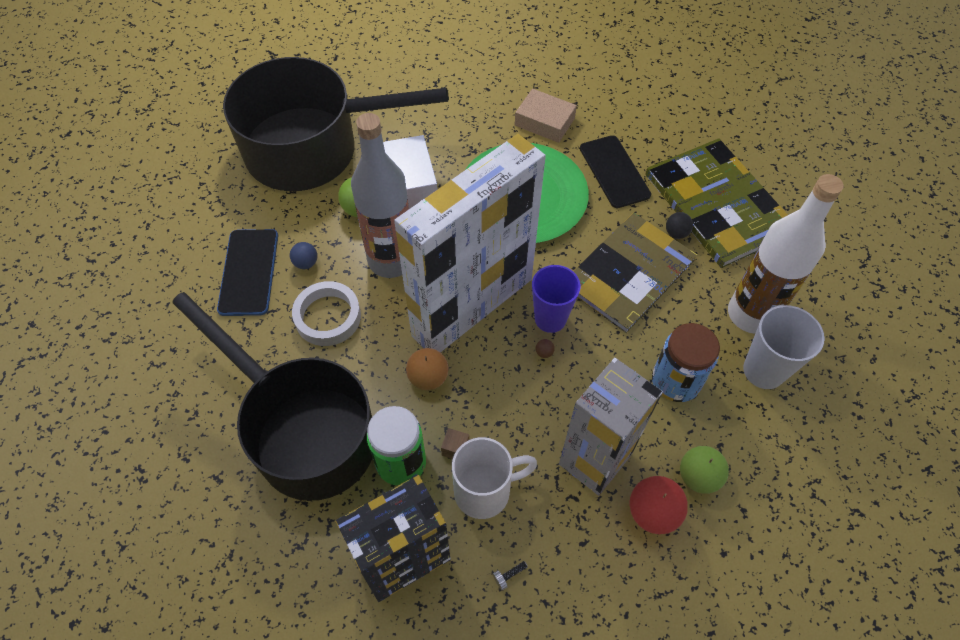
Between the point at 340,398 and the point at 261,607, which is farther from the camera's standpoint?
the point at 340,398

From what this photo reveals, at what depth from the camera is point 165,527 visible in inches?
39.78

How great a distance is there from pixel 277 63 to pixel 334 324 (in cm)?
47.9

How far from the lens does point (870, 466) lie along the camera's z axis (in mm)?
1057

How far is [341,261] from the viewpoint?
1226 millimetres

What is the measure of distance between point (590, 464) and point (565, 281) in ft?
0.930

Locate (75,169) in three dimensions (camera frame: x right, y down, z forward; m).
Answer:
(-0.697, -0.259, 1.321)

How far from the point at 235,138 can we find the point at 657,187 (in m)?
0.703

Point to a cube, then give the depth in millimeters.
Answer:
[453,442], 1040 millimeters

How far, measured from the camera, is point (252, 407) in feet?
3.368

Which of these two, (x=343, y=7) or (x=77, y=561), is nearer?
(x=77, y=561)

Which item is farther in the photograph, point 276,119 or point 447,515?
point 276,119

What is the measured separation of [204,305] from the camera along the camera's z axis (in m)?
1.184

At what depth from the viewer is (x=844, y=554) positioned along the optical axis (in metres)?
0.996

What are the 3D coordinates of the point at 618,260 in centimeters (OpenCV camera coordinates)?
(21.9, -9.4, 121.2)

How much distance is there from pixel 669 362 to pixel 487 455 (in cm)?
27.5

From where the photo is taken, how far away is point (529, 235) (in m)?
1.091

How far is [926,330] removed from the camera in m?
1.166
